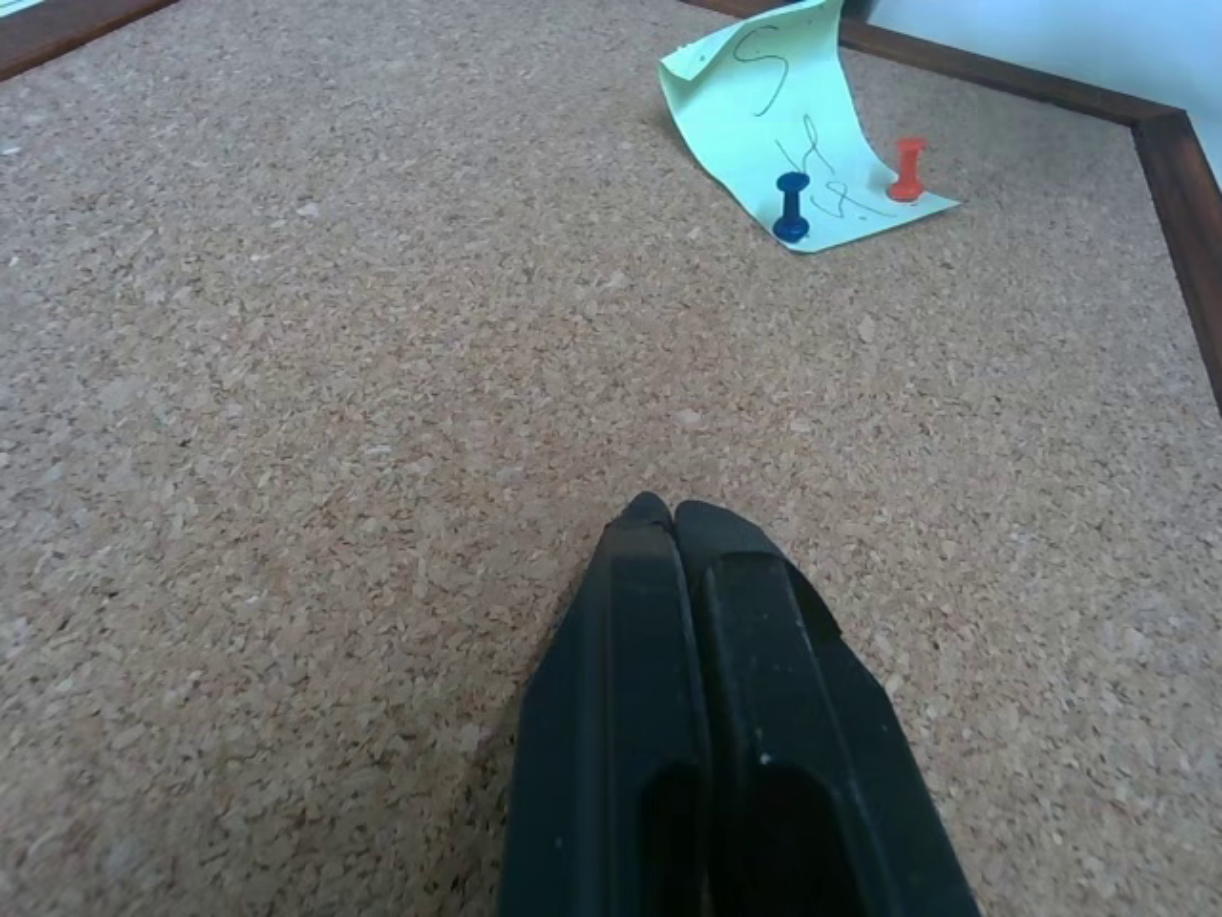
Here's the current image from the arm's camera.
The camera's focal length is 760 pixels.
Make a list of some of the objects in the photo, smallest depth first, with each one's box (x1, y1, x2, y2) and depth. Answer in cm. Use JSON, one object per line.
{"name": "blue push pin", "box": [773, 172, 810, 245], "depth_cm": 15.9}
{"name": "red push pin", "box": [886, 138, 928, 203], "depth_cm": 17.6}
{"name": "green paper note", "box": [659, 0, 955, 252], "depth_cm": 18.8}

